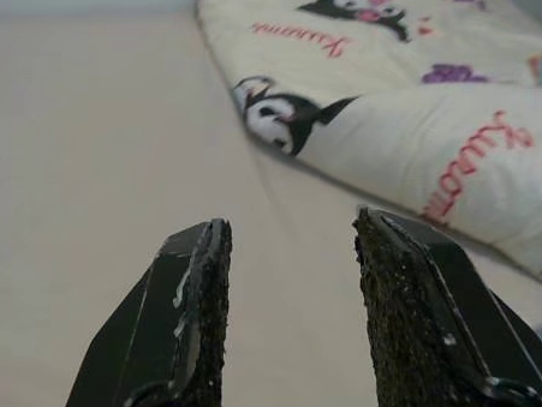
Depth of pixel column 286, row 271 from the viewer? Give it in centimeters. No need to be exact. The camera sees pixel column 286, row 271 at a depth of 41 centimeters.
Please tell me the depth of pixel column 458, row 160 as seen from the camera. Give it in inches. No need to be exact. The range from the camera to pixel column 458, row 160 is 17 inches.
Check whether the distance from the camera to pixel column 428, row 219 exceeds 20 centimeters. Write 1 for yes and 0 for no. 1
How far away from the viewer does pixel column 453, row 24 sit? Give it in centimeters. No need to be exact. The distance between the lens and pixel column 453, row 24 is 81 centimeters.
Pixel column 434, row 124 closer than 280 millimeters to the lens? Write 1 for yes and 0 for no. 0
